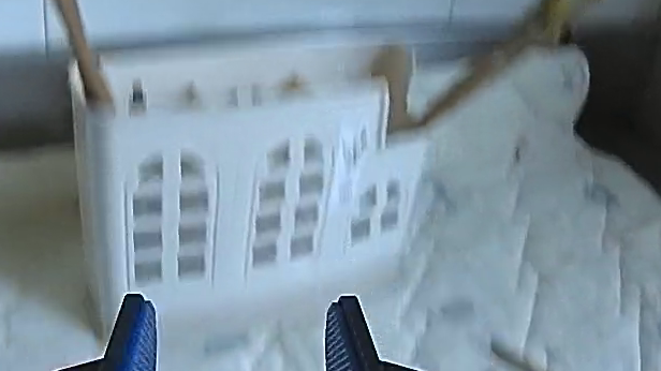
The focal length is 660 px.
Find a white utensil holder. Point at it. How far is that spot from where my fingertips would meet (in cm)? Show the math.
Where the fingertips would meet: pixel (239, 320), depth ~ 13.1 cm
White utensil holder: pixel (243, 177), depth ~ 31.4 cm
Forward = object depth - fingertip depth = 31.4 - 13.1 = 18.3 cm
Right of the fingertips ~ 0.1 cm
Down from the fingertips ~ -2.1 cm
Distance = sqrt(forward**2 + right**2 + down**2) = sqrt(18.3**2 + 0.1**2 + (-2.1)**2) = 18.4 cm
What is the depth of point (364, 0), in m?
0.503
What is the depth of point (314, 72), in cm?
37.6
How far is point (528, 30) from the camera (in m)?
0.570
